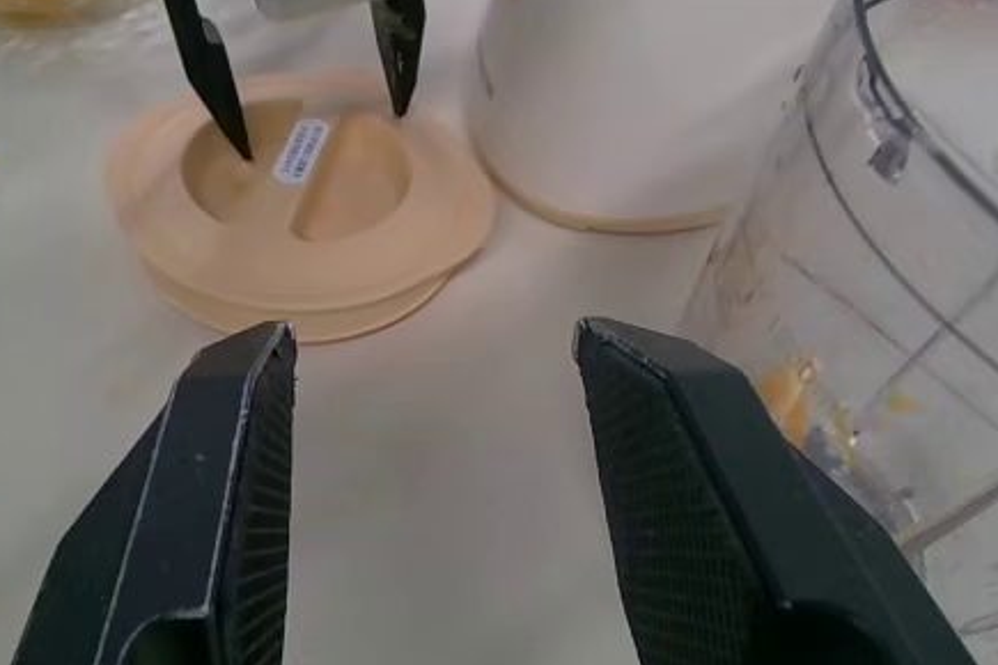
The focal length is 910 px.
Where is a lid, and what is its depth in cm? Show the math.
Location: (324, 131)
Edge pixels: (138, 250), (476, 163)
Apparent span = √((476 - 138)² + (250 - 163)²) = 349 px
True span ≈ 12.7 cm
Distance = focal length × true span / apparent span = 910 × 12.7 / 349 = 33.1 cm
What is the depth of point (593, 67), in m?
0.291
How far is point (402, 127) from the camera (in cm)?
34.1
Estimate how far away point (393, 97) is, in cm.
33.9
